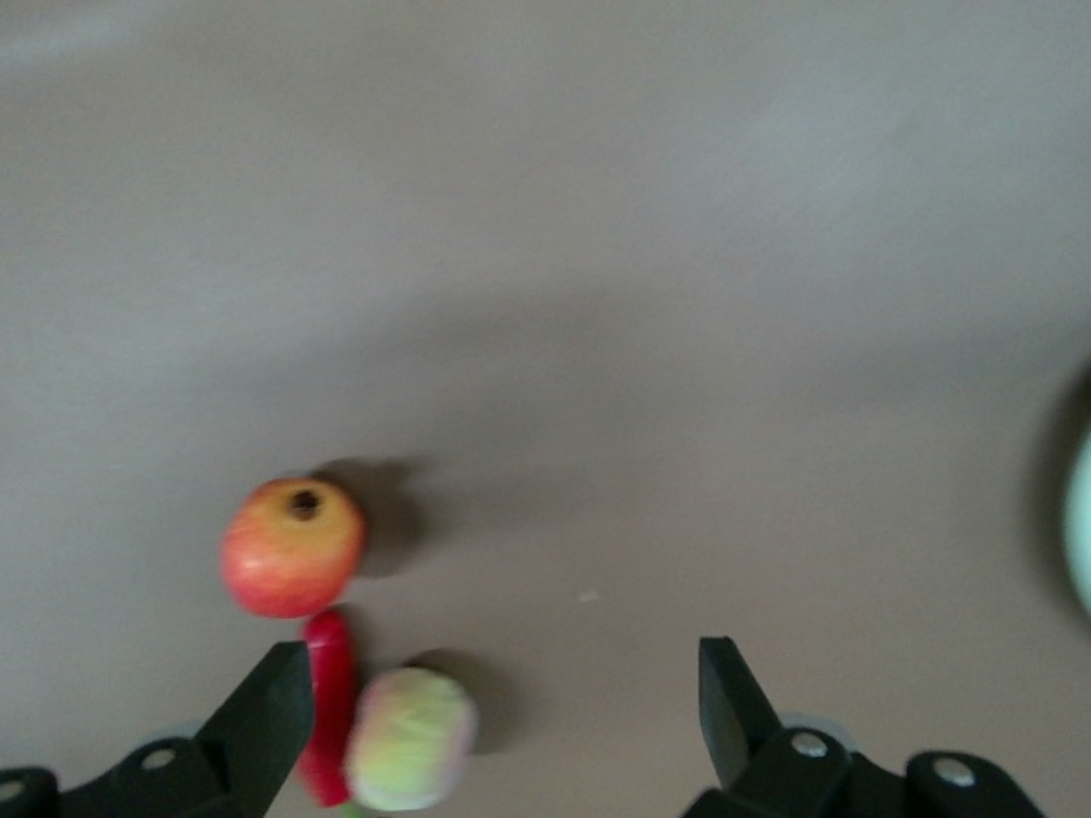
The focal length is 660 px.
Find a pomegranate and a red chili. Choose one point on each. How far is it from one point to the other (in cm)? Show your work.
Pomegranate: pixel (295, 547), depth ≈ 36.4 cm
Red chili: pixel (329, 680), depth ≈ 41.5 cm
Difference across the image ≈ 9.5 cm
Depth difference = 41.5 − 36.4 = 5.1 cm
Straight-line distance = √(difference across the image² + depth difference²) = √(9.5² + 5.1²) = 10.8 cm
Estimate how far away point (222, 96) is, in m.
0.363
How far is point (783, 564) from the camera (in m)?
0.382
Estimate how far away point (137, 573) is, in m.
0.452
